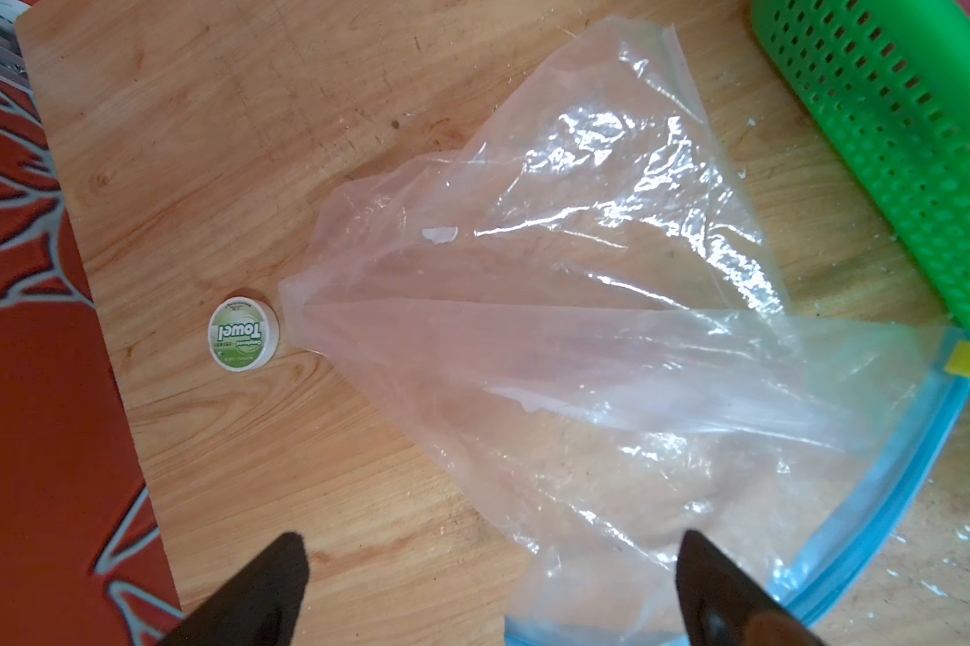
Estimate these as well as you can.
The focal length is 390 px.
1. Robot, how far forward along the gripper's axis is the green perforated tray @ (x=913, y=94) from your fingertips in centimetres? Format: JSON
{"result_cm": 10.5}
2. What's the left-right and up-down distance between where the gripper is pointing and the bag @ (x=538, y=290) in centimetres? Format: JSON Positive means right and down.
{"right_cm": 3.2, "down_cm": -0.5}
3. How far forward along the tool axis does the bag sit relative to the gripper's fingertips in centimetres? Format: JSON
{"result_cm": 15.6}
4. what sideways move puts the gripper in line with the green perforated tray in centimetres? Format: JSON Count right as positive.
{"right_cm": 16.2}
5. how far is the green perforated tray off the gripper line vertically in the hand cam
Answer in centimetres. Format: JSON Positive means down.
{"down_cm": -9.8}
